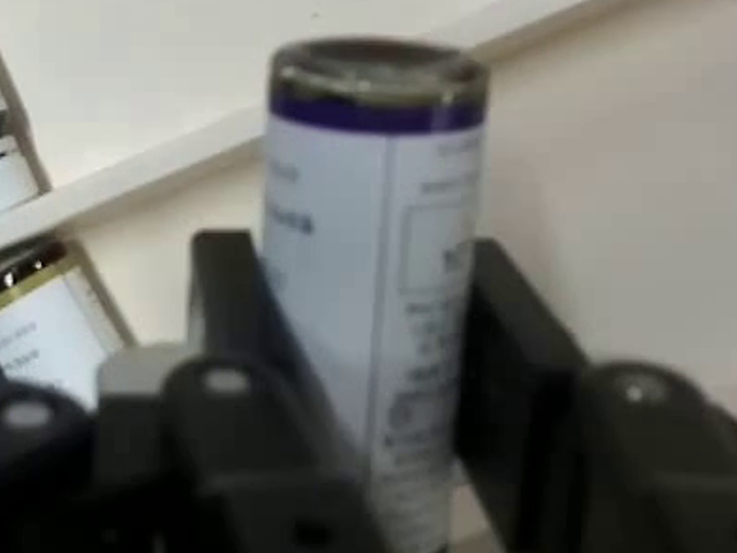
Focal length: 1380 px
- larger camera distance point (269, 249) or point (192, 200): point (192, 200)
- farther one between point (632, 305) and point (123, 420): point (632, 305)
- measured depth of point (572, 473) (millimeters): 133
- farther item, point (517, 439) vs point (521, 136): point (521, 136)
